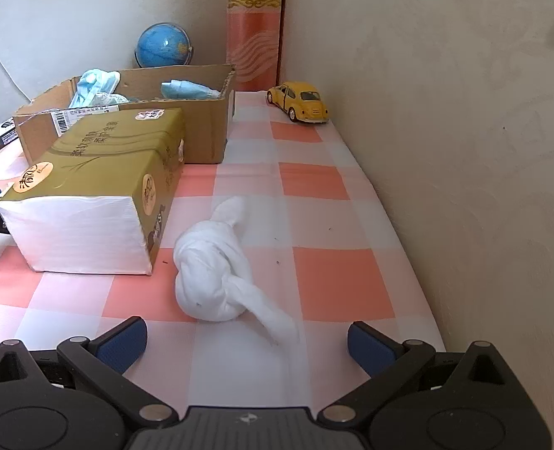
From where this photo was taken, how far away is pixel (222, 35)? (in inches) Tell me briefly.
Pixel (222, 35) is at a depth of 42.2 in.

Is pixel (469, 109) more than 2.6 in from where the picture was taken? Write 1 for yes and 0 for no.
1

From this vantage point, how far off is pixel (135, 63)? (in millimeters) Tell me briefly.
Measured from the camera, pixel (135, 63) is 1074 mm away.

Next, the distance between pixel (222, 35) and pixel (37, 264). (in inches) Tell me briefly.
The distance separating pixel (222, 35) and pixel (37, 264) is roughly 47.6 in.

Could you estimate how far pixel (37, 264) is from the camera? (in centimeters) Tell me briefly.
The depth of pixel (37, 264) is 15.7 cm.

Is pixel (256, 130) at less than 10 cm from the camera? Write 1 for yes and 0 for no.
0

